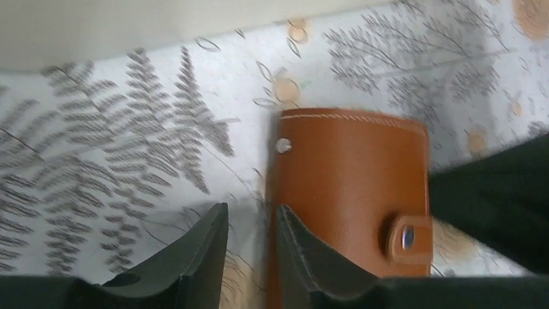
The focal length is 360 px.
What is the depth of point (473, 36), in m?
0.224
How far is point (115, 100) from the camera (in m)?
0.138
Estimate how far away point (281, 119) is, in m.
0.160
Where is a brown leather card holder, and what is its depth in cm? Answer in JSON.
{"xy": [350, 167], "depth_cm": 14.8}
